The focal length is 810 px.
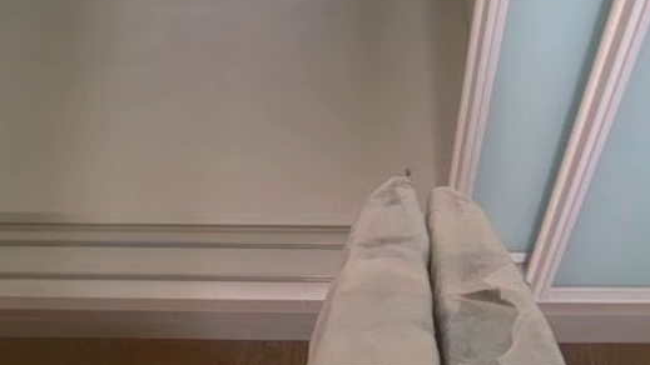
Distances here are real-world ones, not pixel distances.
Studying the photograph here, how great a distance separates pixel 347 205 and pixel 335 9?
12.62 inches

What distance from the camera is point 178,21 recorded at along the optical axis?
3.496 feet

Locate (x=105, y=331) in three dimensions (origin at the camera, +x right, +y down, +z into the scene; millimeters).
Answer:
(-231, 159, 858)

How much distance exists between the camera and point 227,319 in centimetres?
84.1

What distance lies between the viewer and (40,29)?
1060mm

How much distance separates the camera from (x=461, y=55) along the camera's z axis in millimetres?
1015

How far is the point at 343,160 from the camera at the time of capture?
91.6 centimetres

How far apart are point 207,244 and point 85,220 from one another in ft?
0.445

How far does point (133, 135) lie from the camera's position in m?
0.945

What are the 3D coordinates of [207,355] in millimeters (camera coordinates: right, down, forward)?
(-123, 184, 851)

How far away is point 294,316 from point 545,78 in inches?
14.48

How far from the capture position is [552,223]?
0.713m

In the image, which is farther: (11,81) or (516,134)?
(11,81)

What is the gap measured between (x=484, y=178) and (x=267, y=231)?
25.6cm

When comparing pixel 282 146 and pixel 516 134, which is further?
pixel 282 146

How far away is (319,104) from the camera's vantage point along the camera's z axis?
0.971 m

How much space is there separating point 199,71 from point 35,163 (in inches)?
8.75

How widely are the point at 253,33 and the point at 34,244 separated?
1.258 feet

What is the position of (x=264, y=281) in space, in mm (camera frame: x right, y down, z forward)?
(-60, 102, 824)

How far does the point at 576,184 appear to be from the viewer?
66.5 centimetres
